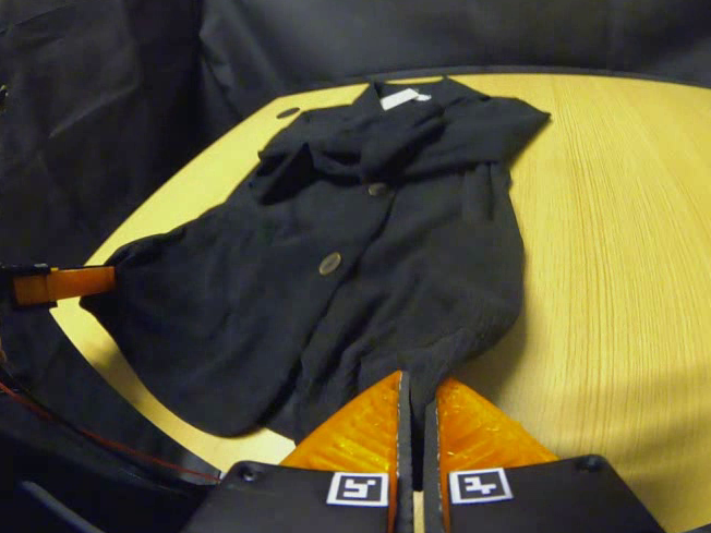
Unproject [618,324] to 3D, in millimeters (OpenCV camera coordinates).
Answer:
(167, 44, 183)

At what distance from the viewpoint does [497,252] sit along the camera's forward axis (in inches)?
9.76

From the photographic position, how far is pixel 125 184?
0.84 metres

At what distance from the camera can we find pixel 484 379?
19.5 centimetres

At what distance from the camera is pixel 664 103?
359mm

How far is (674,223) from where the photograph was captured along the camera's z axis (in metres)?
0.21

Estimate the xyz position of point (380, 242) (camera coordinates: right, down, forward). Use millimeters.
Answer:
(20, -22, 288)

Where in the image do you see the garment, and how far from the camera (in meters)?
[349,264], 0.279 meters

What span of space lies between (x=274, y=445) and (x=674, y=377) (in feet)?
0.84

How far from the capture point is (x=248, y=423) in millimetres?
214

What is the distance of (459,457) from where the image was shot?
83 millimetres

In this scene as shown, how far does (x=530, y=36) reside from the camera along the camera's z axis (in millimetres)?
607

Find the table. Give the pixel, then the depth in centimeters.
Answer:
(697, 286), 17.1 centimeters

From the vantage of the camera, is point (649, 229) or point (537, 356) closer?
point (537, 356)

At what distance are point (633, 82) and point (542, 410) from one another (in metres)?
0.68

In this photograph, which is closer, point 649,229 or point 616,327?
point 616,327

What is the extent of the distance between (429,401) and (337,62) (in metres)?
1.04

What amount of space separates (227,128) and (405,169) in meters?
0.98
